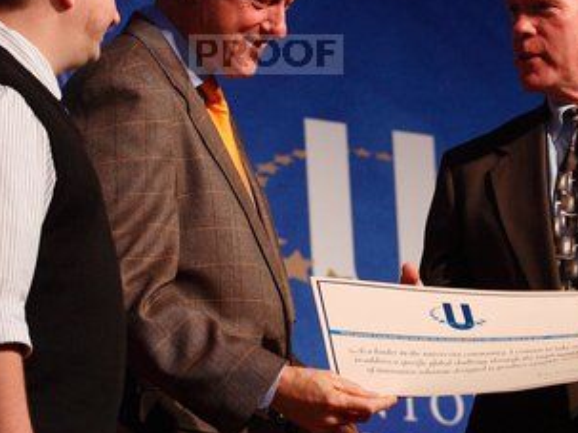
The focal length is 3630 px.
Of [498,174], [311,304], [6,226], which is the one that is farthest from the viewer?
[311,304]

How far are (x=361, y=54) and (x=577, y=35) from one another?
11.2ft

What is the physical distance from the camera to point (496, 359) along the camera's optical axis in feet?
16.7

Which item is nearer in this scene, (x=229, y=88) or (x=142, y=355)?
(x=142, y=355)

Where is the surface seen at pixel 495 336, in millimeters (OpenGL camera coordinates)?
(294, -171, -5178)

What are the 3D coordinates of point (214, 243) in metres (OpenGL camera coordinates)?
(-0.11, -0.04, -5.19)

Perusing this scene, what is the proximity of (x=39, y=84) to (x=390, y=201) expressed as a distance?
16.4ft

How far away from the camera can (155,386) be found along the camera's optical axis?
16.6 feet

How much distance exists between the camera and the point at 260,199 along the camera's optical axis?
17.9 ft

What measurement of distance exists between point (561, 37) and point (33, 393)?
6.83 ft

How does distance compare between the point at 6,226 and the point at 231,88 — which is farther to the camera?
the point at 231,88

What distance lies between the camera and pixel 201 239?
5190 mm

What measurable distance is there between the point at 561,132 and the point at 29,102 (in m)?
1.84

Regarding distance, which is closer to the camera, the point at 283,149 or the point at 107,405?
the point at 107,405

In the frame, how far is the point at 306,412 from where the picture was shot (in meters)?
4.99

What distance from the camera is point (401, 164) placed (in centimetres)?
949

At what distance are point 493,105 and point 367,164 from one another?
24.0 inches

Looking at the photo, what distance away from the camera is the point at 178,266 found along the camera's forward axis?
5179 millimetres

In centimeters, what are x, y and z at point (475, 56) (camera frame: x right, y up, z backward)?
(51, 43, -985)

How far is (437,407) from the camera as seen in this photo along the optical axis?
30.4 feet

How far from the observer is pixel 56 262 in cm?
429

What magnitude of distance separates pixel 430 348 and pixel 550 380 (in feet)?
0.72

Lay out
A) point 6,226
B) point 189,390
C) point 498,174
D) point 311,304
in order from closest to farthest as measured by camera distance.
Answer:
point 6,226 < point 189,390 < point 498,174 < point 311,304
